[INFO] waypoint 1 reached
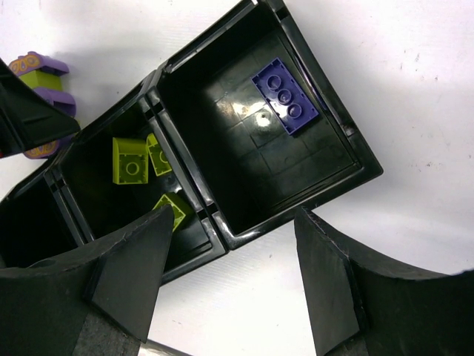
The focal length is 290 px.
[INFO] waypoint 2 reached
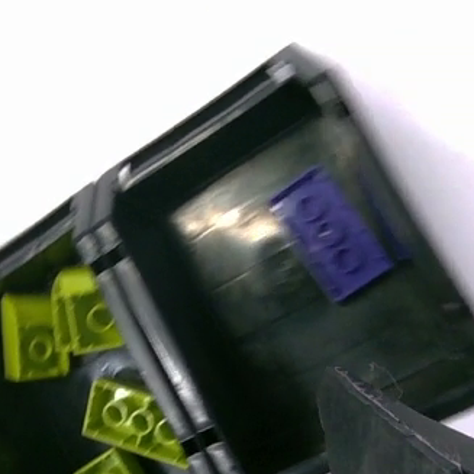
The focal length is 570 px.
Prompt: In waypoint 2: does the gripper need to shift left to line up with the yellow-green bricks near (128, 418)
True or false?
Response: True

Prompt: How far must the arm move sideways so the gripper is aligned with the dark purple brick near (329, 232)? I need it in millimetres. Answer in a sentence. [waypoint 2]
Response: I'd say 83 mm right.

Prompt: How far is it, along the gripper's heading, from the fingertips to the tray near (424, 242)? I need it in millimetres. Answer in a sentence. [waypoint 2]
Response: The tray near (424, 242) is 74 mm ahead.

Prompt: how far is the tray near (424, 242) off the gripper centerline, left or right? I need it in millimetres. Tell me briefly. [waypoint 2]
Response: About 98 mm right, I think.

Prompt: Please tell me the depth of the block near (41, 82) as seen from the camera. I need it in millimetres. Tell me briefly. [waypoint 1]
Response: About 325 mm.

